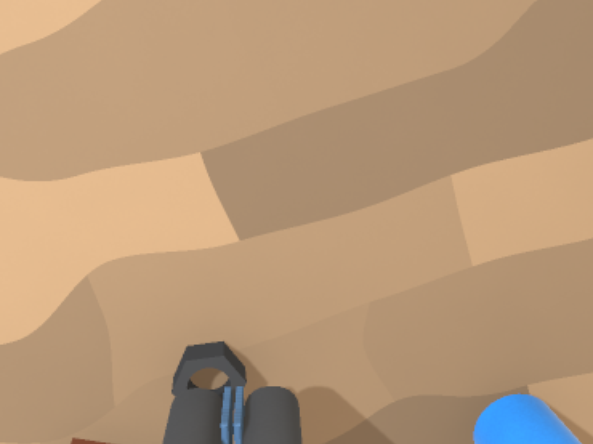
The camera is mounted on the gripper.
Tell me how far into the scene the nut at 209,359 sits, measured from the camera. I need it in mm.
around 160 millimetres

Determine whether the point at 457,321 is positioned at a distance of less than 80 millimetres from the camera.
nope

How far away from the viewer does the point at 298,116 sit? I need it in mm.
around 156 millimetres

Depth estimate for the point at 302,93, please. I need it in mm.
around 154 millimetres

For this image, determine the depth of the point at 98,181. I need it in mm.
around 154 millimetres

What is the depth value of the point at 494,238? I need it in mm.
around 170 millimetres

The nut at 209,359 and the point at 127,414: distance? I need it in mm.
around 30 millimetres

distance the point at 298,116 and the point at 90,193
I need it in mm.
around 52 millimetres

